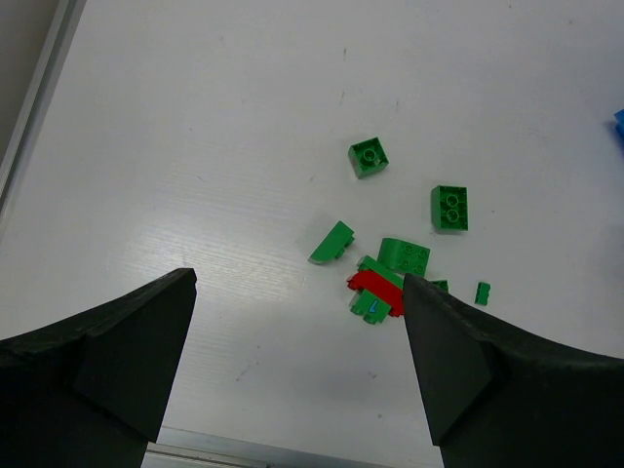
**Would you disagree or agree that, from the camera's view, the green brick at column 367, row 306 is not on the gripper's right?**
Disagree

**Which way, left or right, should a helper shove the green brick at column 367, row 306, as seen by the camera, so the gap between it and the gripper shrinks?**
Left

